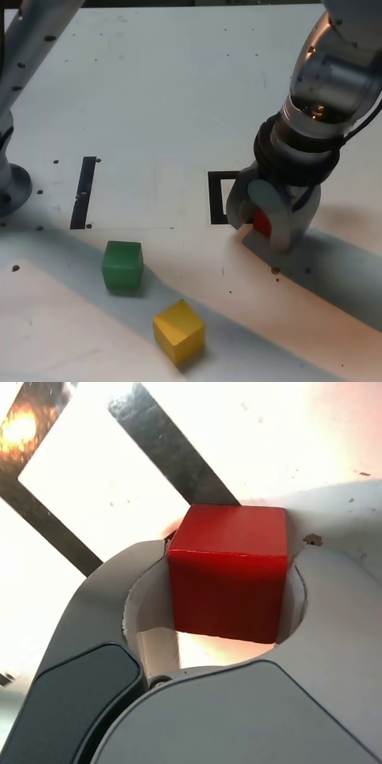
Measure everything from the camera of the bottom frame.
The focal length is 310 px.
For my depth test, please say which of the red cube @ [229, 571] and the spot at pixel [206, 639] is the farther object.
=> the spot at pixel [206, 639]
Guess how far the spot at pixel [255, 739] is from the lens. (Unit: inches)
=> 2.0 inches
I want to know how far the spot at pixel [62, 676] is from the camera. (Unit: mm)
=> 66 millimetres
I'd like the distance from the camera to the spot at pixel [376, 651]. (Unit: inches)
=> 2.6 inches
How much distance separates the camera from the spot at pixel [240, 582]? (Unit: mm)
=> 104 millimetres
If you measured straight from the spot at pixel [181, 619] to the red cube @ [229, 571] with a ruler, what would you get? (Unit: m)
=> 0.029 metres
